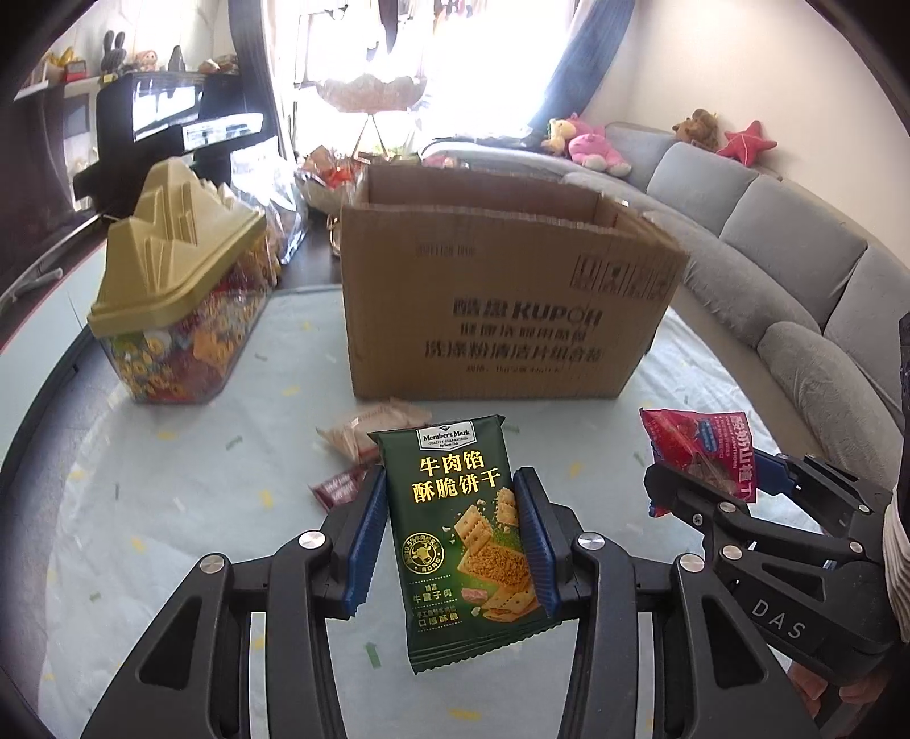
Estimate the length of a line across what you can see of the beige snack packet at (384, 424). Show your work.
True size ≈ 6.3 cm
Opposite edges: (334, 447), (422, 408)
Size in the image = √((422 − 334)² + (447 − 408)²) = 96 px
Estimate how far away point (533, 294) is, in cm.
20.6
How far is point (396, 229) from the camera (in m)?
0.169
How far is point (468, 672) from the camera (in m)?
0.136
